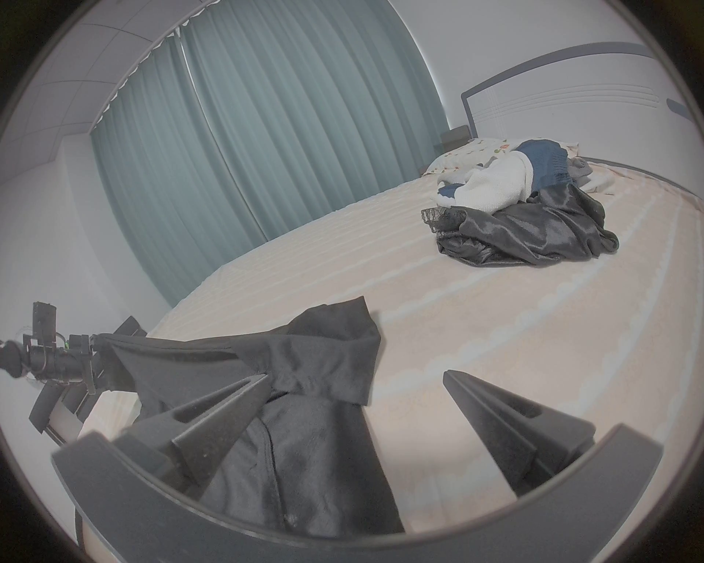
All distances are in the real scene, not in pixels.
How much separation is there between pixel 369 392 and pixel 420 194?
26.77 inches

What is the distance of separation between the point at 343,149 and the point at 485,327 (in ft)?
4.836

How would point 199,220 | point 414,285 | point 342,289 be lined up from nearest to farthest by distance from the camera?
1. point 414,285
2. point 342,289
3. point 199,220

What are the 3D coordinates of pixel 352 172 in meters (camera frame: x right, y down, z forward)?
(0.007, -0.809, 1.298)

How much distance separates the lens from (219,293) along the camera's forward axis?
0.589 metres

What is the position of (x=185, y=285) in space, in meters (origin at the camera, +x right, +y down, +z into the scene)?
(-1.795, 0.038, 1.654)

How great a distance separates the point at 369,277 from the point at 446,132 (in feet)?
5.246

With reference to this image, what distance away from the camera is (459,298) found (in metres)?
0.176

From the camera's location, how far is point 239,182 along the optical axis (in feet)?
4.122

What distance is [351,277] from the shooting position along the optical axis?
0.303 metres

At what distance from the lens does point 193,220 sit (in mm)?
1349

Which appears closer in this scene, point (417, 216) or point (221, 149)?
point (417, 216)

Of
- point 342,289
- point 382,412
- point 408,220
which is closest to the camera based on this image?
point 382,412

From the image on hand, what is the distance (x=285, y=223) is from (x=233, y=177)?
57.4cm

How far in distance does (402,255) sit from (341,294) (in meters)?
0.116

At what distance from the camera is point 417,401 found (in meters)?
0.115

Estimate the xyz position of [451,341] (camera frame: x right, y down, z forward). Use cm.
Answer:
(8.3, 4.9, 14.2)

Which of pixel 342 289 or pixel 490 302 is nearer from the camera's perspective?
pixel 490 302

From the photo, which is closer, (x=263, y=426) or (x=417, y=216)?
(x=263, y=426)

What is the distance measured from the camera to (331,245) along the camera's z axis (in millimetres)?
501

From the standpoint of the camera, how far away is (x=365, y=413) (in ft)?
0.397

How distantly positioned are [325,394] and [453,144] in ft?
5.281

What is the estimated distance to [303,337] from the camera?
0.553ft
